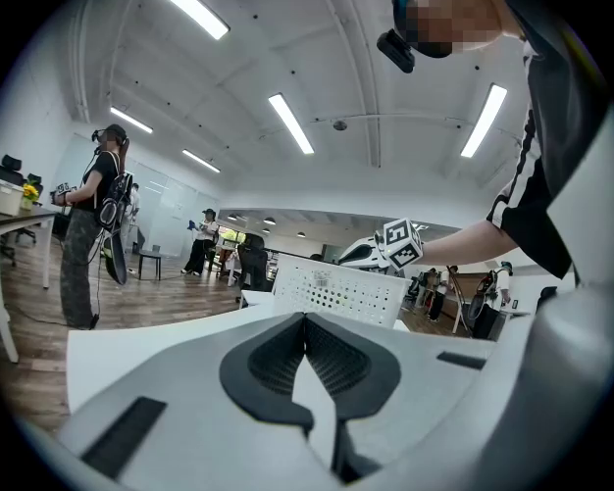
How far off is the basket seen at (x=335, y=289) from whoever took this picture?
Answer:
Approximately 32.2 centimetres.
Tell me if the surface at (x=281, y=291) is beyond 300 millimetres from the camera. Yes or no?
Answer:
Yes.
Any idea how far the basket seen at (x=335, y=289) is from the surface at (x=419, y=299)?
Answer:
Around 614.9 centimetres, point to point.
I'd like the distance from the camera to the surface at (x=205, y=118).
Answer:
Depth: 256.9 centimetres.
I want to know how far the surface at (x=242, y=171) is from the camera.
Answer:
Somewhere near 496.8 centimetres.
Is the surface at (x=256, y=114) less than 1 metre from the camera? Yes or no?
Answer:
No.
